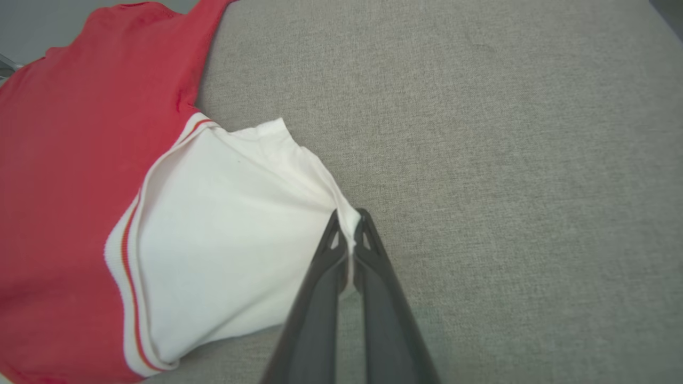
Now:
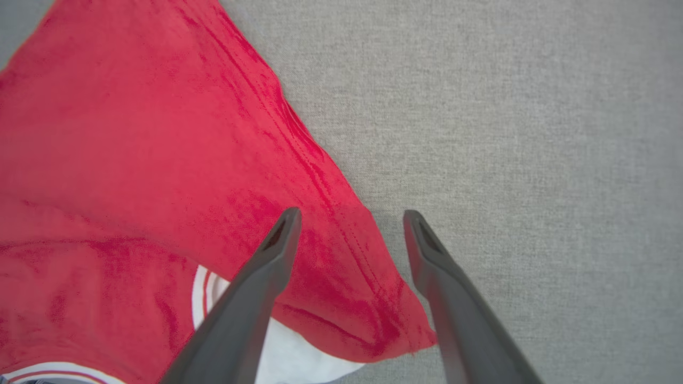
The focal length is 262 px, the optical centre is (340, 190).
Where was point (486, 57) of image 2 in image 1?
[441, 164]
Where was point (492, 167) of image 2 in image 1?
[473, 280]
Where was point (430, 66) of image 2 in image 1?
[385, 181]
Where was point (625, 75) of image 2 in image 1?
[598, 155]
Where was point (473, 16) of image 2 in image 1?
[420, 129]
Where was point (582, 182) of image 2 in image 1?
[588, 283]
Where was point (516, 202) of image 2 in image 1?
[514, 320]
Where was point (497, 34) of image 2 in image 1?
[447, 140]
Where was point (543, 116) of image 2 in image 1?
[518, 213]
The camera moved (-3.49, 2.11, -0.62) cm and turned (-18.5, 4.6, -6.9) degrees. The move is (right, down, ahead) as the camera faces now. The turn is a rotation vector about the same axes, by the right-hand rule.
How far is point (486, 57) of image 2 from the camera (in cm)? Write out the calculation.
Same point in image 1: (441, 164)
Lens distortion: small
Corrected for the turn = (441, 164) rotated by (18.5, -4.6, 6.9) degrees = (432, 87)
Parallax in x = 432 − 486 = -54 px
Pixels from centre = 432 − 340 = 92 px
Depth = (focal length × move right − pixels from centre × move ahead) / parallax = (262 × (-3.49) − 92 × (-0.62)) / (-54) = (-914.38 − (-57.04)) / (-54) = -857.34 / (-54) = 15.9 cm
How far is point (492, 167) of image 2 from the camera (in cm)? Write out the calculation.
Same point in image 1: (473, 280)
Lens distortion: small
Corrected for the turn = (473, 280) rotated by (18.5, -4.6, 6.9) degrees = (435, 203)
Parallax in x = 435 − 492 = -57 px
Pixels from centre = 435 − 340 = 95 px
Depth = (focal length × move right − pixels from centre × move ahead) / parallax = (262 × (-3.49) − 95 × (-0.62)) / (-57) = (-914.38 − (-58.9)) / (-57) = -855.48 / (-57) = 15.0 cm
